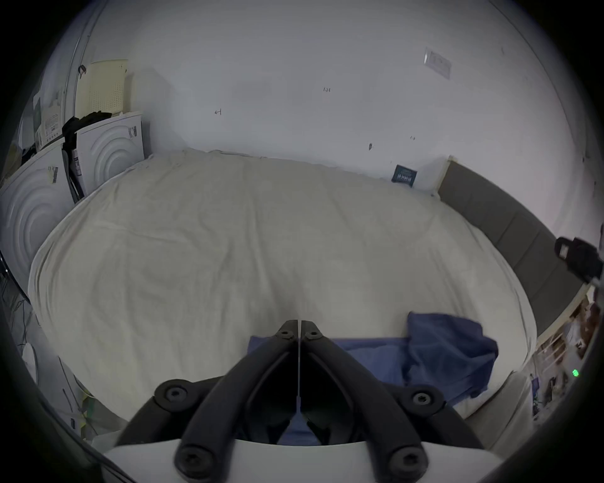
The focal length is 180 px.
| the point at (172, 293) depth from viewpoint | 23.6 cm |
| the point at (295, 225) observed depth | 42.9 cm |
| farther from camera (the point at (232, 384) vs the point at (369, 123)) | the point at (369, 123) |
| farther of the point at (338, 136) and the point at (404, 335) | the point at (338, 136) |
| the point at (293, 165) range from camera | 86.5 cm |
